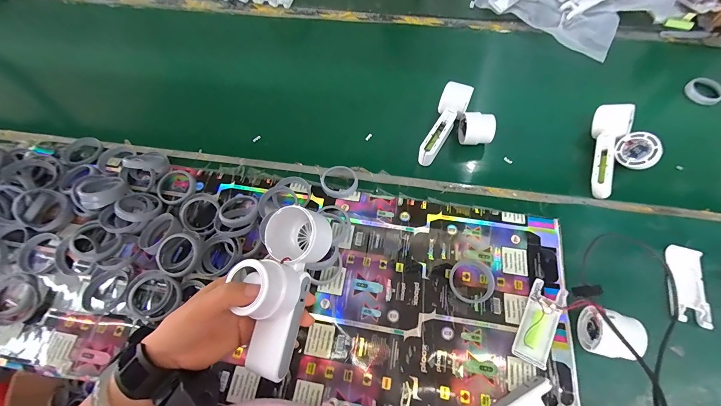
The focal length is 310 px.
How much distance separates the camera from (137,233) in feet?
1.556

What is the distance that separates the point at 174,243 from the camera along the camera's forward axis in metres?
0.455

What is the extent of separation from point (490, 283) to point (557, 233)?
0.441 feet

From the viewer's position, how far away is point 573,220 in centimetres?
47.3

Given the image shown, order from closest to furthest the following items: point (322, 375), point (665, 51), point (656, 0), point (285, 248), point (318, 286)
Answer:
point (285, 248)
point (322, 375)
point (318, 286)
point (656, 0)
point (665, 51)

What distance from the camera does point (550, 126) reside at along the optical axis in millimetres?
974

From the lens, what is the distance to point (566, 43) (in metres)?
0.664

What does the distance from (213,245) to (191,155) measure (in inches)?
7.36

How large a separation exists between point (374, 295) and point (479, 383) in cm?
16.5

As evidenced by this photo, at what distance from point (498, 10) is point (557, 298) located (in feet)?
2.017

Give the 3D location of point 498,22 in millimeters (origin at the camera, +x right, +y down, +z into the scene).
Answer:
(303, -397, 688)

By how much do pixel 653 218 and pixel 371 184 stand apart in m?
0.428

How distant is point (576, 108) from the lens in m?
0.907

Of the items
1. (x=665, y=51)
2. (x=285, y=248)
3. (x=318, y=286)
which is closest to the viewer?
(x=285, y=248)

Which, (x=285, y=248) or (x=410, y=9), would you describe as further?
(x=410, y=9)

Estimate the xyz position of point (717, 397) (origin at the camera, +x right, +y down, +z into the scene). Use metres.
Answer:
(0.425, 0.232, 0.372)

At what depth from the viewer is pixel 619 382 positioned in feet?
1.229

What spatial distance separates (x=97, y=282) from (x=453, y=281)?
50.3 cm

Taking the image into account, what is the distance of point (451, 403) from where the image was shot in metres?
0.373

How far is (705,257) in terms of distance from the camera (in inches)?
17.24

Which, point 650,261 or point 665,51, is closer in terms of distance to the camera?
point 650,261

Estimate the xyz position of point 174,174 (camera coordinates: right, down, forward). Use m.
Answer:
(-0.312, -0.047, 0.522)
